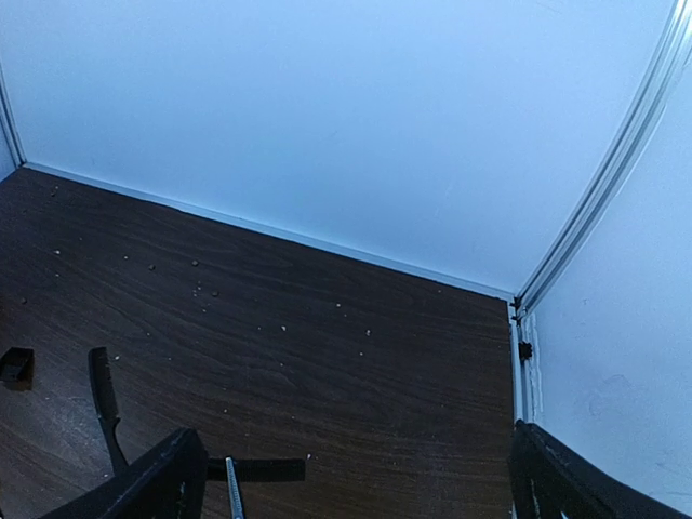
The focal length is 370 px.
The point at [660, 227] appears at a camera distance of 322mm.
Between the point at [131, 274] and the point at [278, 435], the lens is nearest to the point at [278, 435].
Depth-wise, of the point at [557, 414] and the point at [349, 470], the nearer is the point at [349, 470].
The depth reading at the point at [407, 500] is 335mm.
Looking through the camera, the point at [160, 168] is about 583mm away.
